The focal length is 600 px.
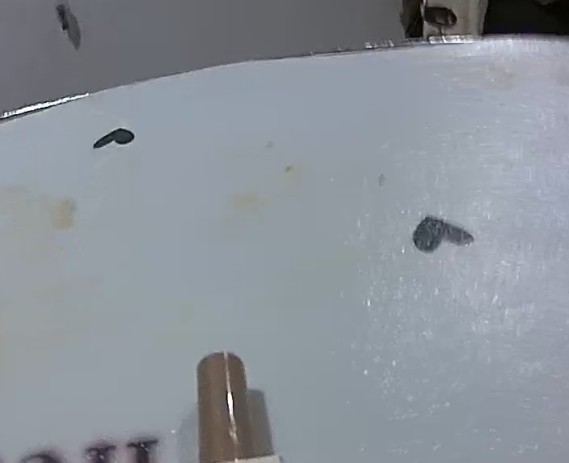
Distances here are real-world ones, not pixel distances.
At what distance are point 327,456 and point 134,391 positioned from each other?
7.2cm

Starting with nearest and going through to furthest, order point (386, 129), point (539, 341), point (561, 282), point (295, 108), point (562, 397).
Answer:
point (562, 397), point (539, 341), point (561, 282), point (386, 129), point (295, 108)

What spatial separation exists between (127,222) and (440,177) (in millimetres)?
156

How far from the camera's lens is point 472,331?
207 millimetres

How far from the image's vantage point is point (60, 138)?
1.279ft

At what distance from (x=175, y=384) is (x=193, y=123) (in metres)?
0.214

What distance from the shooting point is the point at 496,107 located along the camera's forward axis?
1.177ft

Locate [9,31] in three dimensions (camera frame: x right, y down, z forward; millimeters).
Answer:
(-458, -363, 927)

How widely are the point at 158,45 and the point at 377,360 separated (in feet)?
2.939

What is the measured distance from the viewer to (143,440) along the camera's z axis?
0.180 metres

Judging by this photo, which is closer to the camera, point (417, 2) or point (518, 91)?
point (518, 91)

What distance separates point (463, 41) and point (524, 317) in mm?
320

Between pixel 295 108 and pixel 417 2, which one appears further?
pixel 417 2

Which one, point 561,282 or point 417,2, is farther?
point 417,2

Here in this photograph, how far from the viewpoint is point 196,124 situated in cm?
37.4

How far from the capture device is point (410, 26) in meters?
1.009

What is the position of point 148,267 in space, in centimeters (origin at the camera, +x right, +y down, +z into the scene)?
(-5.9, 1.5, 25.7)

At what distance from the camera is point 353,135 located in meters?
0.339

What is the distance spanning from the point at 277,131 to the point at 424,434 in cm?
21.9

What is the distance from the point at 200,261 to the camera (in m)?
0.256

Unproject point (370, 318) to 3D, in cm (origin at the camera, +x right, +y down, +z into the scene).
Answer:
(3.2, 3.1, 21.7)

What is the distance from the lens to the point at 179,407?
0.626 ft

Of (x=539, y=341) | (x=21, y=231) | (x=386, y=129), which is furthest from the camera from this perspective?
(x=386, y=129)
